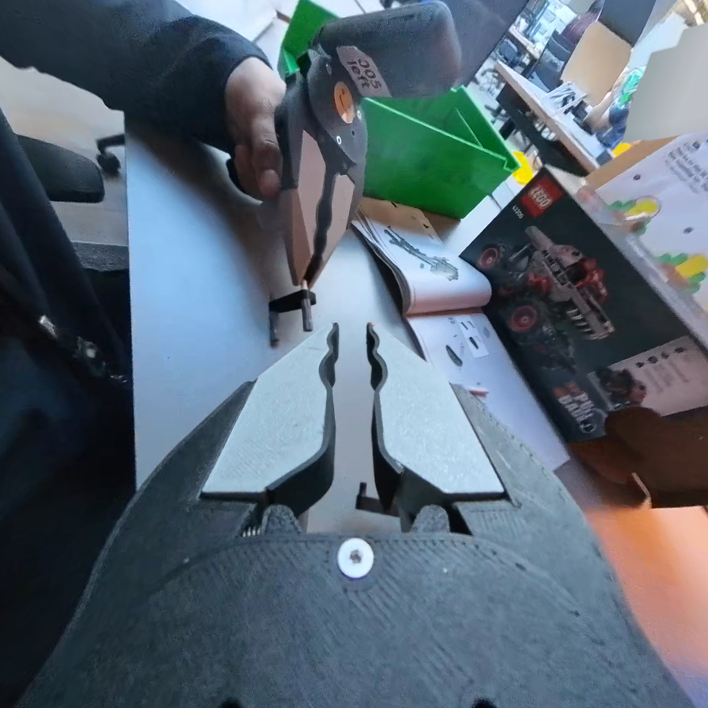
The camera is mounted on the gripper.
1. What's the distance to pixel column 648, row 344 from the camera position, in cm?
Approximately 25.8 centimeters.
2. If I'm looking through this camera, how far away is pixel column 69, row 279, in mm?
Approximately 233 millimeters.
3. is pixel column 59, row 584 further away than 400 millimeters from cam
No.
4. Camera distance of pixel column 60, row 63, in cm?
Approximately 25.6 centimeters.
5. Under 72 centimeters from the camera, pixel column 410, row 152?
Yes.
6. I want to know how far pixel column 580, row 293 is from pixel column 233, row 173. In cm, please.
Approximately 35.3 centimeters.
